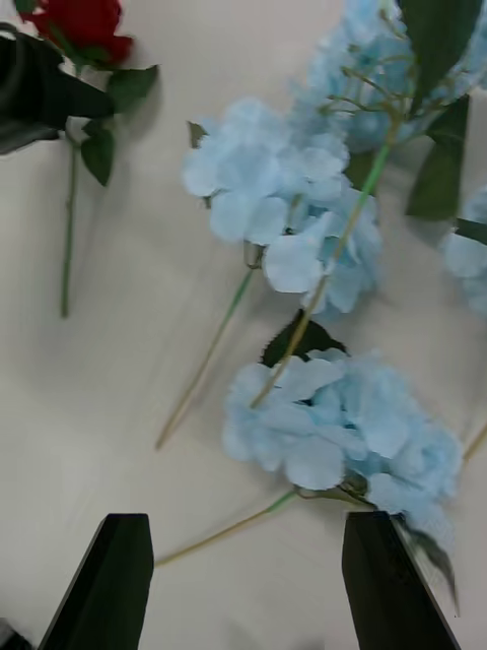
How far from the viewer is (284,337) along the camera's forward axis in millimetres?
328

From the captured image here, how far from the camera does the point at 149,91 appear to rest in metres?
0.394

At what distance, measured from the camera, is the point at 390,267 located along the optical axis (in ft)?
1.040

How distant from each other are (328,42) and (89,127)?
0.235 meters

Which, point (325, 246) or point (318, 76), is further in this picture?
point (318, 76)

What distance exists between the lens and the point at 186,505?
34.8 cm

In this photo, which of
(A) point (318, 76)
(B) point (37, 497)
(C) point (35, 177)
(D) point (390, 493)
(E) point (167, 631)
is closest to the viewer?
(D) point (390, 493)

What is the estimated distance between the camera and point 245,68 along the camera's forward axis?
0.367m

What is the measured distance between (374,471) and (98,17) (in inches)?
17.05

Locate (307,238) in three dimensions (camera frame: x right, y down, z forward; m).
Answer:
(0.044, -0.056, 0.254)

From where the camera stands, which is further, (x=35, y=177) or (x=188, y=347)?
(x=35, y=177)

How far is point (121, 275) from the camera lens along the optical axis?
1.264ft

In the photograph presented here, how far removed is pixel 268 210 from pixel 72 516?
336 mm

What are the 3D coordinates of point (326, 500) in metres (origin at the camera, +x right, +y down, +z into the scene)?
(0.070, 0.138, 0.315)

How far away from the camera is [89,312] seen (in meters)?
0.392

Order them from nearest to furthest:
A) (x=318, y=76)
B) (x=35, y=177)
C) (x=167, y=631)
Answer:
(x=318, y=76), (x=167, y=631), (x=35, y=177)

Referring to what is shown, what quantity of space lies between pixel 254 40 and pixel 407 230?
0.754 ft

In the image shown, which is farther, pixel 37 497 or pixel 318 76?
pixel 37 497

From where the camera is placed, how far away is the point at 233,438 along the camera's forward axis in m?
0.284

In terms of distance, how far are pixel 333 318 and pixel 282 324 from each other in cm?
4.2

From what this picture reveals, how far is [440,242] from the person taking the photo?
1.010ft

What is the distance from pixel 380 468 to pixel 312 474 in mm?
47

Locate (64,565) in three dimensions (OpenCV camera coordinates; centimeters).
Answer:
(-16.7, 22.9, 37.8)
